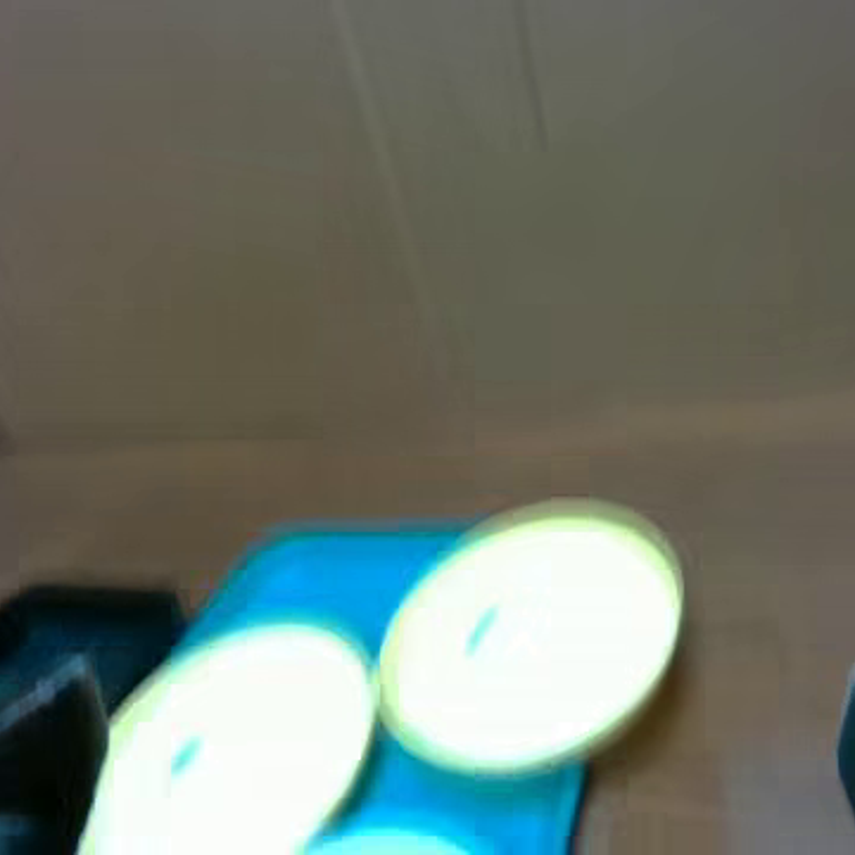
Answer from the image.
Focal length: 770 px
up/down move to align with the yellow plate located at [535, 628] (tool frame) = 24.4 cm down
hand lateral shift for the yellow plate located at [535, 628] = 4.0 cm right
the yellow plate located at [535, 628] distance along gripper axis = 31.3 cm
